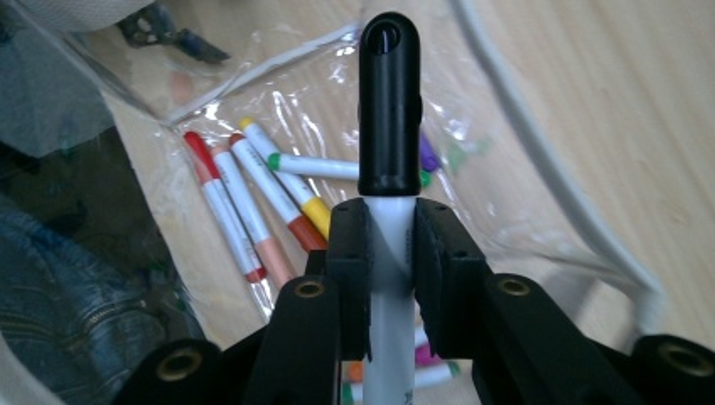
> From this vantage point, how far off is pixel column 697, row 208 (meters)? Return JSON.
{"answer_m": 0.336}
> 0.2 m — is pixel column 98, row 333 closer than that to the camera? Return JSON.
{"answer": false}
> does the black-capped marker at column 388, row 125 exceed 0.05 m in distance from the camera
Return JSON.
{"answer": true}
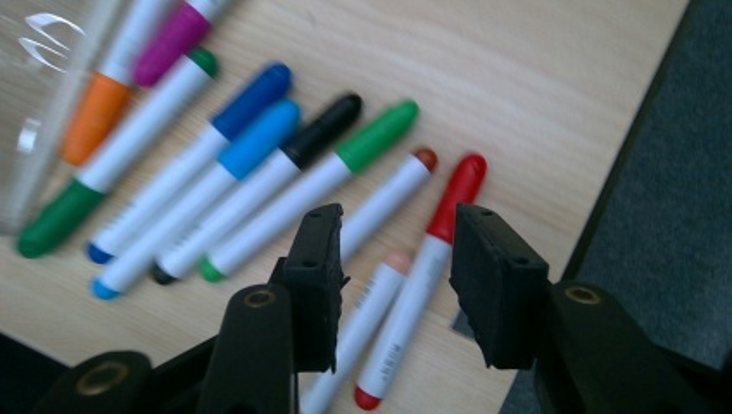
> From this vantage point, how far off is pixel column 670, row 204 (meters)? Return JSON.
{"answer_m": 0.859}
> 0.31 m — is pixel column 109, row 64 closer than that to the camera? Return JSON.
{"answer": true}
> does pixel column 175, row 66 exceed 0.3 m in distance from the camera
Return JSON.
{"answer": false}
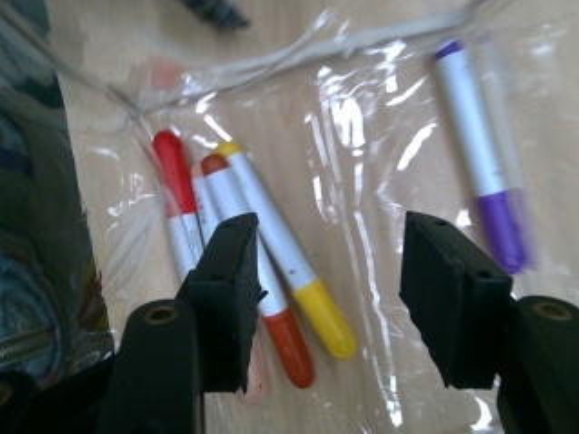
> From this vantage point, how far off is the yellow-capped white marker at column 285, row 251 (meters)? Return JSON.
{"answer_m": 0.211}
> 0.16 m — is pixel column 333, row 278 closer than that to the camera? Return JSON.
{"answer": false}
> does pixel column 155, row 177 exceed 0.3 m in distance from the camera
Return JSON.
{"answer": false}
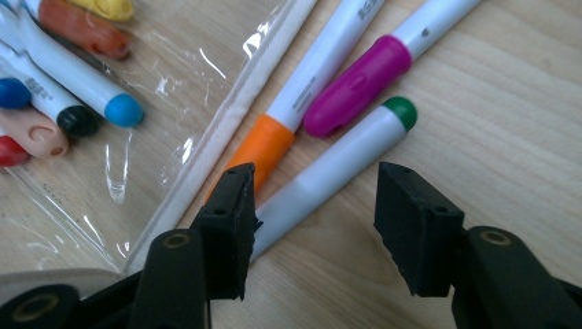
> From this vantage point, how far off is pixel column 339, row 100 (meters)? Return JSON.
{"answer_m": 0.114}
> 0.05 m — is pixel column 385, row 48 closer than that to the camera? Return JSON.
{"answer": false}
> does the orange-capped marker at column 271, row 140 exceed 0.05 m in distance from the camera
Return JSON.
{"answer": true}
